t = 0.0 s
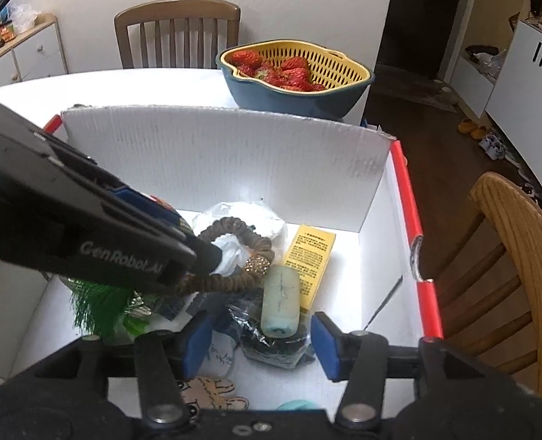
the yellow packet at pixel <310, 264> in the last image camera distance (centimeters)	24
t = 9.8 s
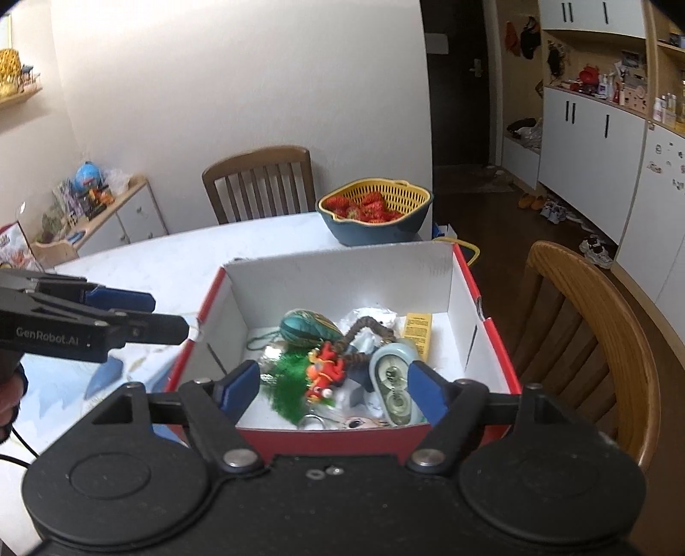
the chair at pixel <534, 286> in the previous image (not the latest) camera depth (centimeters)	31
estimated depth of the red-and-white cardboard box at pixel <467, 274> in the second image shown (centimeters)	30
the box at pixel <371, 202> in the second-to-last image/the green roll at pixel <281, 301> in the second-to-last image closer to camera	green roll
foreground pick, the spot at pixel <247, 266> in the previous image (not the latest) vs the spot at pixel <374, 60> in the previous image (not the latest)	spot at pixel <247, 266> in the previous image (not the latest)
